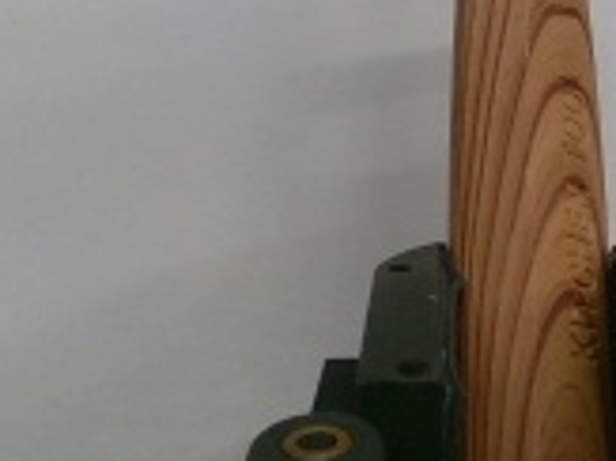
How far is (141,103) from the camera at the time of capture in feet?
0.504

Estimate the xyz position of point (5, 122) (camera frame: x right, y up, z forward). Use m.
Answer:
(-0.050, 0.018, 0.151)

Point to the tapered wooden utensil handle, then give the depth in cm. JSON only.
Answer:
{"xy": [538, 323], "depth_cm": 9.2}

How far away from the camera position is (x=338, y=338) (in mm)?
133

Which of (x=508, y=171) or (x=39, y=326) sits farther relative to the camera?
(x=39, y=326)

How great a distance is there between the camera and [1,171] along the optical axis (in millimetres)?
147

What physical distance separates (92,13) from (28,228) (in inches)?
1.77

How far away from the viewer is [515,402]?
89 mm

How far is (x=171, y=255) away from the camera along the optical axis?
0.139m

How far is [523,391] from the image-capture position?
3.53 inches

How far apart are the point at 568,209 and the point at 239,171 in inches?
2.63

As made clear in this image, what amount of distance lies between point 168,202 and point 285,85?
3.2 cm

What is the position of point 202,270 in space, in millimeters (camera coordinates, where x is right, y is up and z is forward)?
(-17, -7, 138)

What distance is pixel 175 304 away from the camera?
13.5 cm

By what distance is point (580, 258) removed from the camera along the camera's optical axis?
3.72 inches

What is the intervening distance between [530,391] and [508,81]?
40 millimetres

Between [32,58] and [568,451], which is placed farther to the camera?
[32,58]

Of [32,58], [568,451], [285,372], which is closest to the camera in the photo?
[568,451]
